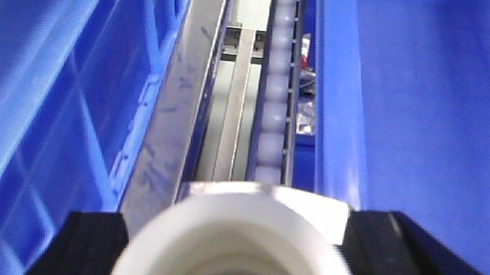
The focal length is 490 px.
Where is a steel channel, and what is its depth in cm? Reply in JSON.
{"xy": [171, 138], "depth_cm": 36.1}
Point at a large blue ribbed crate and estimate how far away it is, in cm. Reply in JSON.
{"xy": [430, 20], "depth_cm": 50.2}
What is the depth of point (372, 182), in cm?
38.5
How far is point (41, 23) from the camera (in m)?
0.52
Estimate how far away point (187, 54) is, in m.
0.42
